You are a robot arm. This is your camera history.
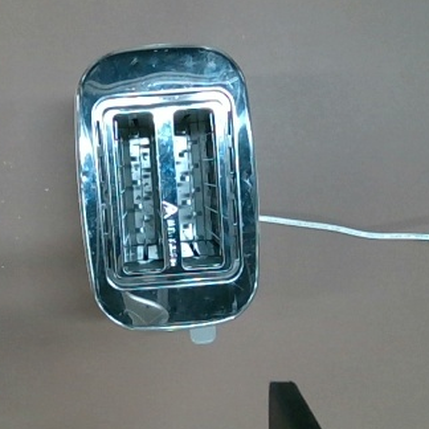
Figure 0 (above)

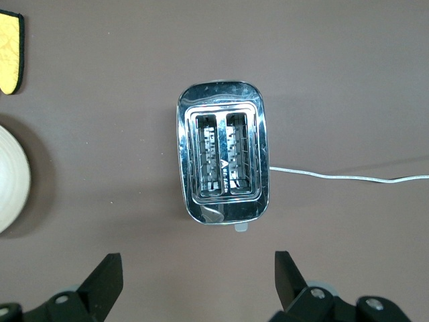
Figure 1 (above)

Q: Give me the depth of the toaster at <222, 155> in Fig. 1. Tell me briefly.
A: 44 cm.
